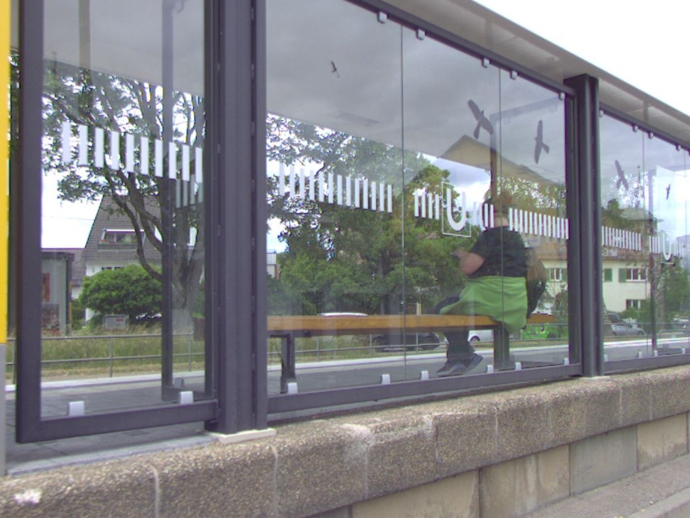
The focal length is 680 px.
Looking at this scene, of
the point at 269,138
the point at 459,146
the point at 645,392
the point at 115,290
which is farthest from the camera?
the point at 115,290

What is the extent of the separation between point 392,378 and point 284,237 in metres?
17.4

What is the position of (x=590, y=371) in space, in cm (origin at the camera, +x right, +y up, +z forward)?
(187, -85, 560)

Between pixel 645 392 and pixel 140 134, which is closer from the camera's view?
pixel 140 134

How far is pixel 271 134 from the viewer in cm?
321

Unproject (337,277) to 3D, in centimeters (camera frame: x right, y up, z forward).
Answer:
(-64, -122, 4473)

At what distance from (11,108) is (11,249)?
475 mm

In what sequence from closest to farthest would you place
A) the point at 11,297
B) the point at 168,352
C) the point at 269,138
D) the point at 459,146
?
the point at 11,297 < the point at 269,138 < the point at 459,146 < the point at 168,352

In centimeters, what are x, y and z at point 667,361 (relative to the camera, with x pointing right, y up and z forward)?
(305, -97, 707)

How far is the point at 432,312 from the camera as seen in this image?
458cm

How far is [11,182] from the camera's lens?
2.24 meters

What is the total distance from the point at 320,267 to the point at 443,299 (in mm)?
40579

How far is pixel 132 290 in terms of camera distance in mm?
39032

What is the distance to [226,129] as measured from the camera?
9.89 feet

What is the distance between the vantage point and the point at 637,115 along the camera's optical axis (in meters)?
7.11

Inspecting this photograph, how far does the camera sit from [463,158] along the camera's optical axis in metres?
8.78

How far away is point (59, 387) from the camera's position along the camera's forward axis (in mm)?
4280

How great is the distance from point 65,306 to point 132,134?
6466 cm

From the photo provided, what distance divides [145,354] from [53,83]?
15.6 meters

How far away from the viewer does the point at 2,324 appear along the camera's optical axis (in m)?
2.31

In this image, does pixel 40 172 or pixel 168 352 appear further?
pixel 168 352

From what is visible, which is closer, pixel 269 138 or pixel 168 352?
pixel 269 138

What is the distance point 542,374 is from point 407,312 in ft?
4.24
